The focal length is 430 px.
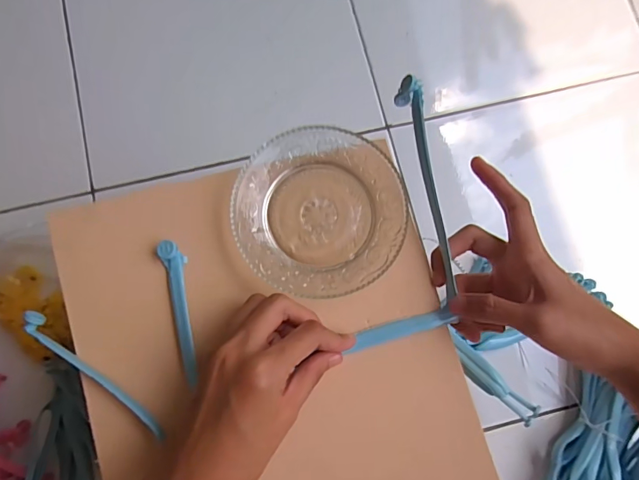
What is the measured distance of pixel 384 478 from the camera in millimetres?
275

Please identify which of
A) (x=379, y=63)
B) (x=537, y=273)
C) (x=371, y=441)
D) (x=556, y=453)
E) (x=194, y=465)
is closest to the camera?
(x=194, y=465)

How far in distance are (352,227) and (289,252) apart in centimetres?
4.7

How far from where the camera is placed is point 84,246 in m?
0.289

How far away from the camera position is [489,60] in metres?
0.606

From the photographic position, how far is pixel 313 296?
0.906 feet

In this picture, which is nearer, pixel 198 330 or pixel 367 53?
pixel 198 330

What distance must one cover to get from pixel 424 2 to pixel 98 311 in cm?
57.8

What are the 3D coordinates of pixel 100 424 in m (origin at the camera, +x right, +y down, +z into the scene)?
(-0.139, 0.117, 0.270)

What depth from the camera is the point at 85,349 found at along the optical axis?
0.923ft

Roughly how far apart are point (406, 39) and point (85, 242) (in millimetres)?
508

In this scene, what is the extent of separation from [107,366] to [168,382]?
0.041 m

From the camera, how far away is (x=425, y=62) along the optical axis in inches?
23.57

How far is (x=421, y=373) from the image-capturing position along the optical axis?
28.8cm

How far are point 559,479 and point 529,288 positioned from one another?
340 millimetres

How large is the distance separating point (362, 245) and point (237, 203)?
89 millimetres

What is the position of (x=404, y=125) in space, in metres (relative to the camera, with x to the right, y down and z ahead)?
(0.115, -0.156, 0.579)

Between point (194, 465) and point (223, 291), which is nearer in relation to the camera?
point (194, 465)

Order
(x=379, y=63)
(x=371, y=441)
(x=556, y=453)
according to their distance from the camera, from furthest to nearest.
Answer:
(x=379, y=63), (x=556, y=453), (x=371, y=441)

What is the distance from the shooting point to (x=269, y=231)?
29.3 centimetres

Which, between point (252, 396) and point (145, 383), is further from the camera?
point (145, 383)

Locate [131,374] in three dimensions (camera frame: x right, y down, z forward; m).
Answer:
(-0.122, 0.087, 0.278)

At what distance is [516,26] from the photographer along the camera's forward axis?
607 mm
